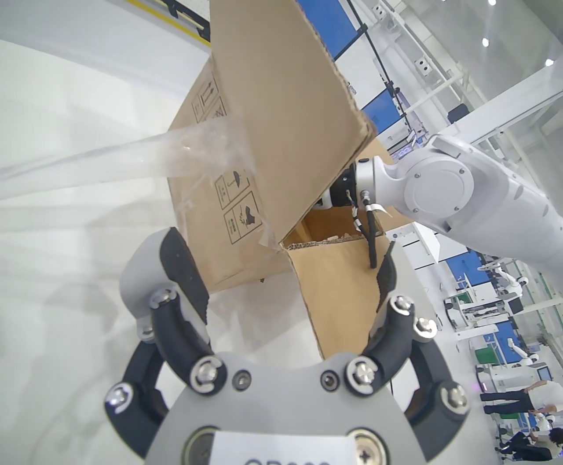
**For this image, determine the depth of the spot at pixel 57,295. No need to be exact.**
178 mm

**Camera-to-spot at pixel 335,41 range? No need to be exact.**
2235 mm

**How much farther off is the spot at pixel 444,93 than the spot at pixel 74,173? No need to be exact.**
4422 mm

**how far between the spot at pixel 214,332 and the spot at pixel 444,93
No need to be exact.**
6736 mm

**So how far away from us is the spot at pixel 389,29 in this picture? No need to be exact.**
4563 mm

**Guess how far the spot at pixel 214,332 is from the lens. No need to be exact.**
262 mm

**Please report the distance between the lens and the spot at pixel 327,139. No need to be exact.**
83 mm

